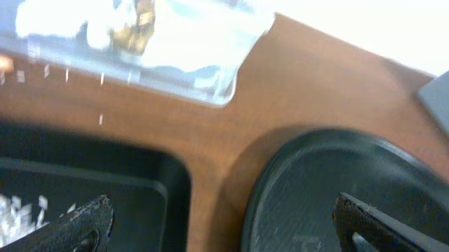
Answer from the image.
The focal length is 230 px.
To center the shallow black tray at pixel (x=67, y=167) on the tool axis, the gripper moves 11.7 centimetres left and 2.9 centimetres down.
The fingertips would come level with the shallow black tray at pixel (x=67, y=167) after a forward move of 6.7 centimetres.
